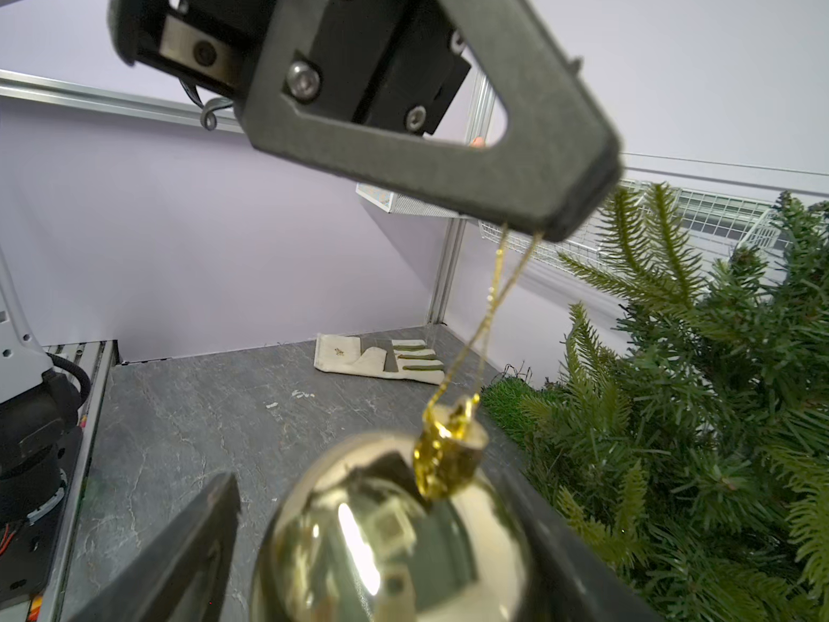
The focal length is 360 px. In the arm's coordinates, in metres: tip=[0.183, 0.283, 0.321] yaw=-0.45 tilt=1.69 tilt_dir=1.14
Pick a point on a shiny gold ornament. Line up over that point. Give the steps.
Shiny gold ornament: at (393, 524)
Spot straight below the gripper: (366, 497)
Offset right in the image ≈ 0.002 m
Offset up in the image ≈ -0.022 m
Image right, in the arm's axes = (cos(yaw), sin(yaw)) = (cos(-0.45), sin(-0.45)) = (0.900, -0.435)
Image up, in the arm's axes = (-sin(yaw), cos(yaw)) = (0.435, 0.900)
Move = offset right × image right + offset up × image up = 0.002 × (0.900, -0.435) + (-0.022) × (0.435, 0.900) = (-0.008, -0.021) m
Target = tip + move = (0.183, 0.283) + (-0.008, -0.021) = (0.175, 0.262) m
Length of the move = √((-0.008)² + (-0.021)²) = 0.022 m
Lined up to begin with (within 0.02 m)? 0.022 ≥ 0.02, so no
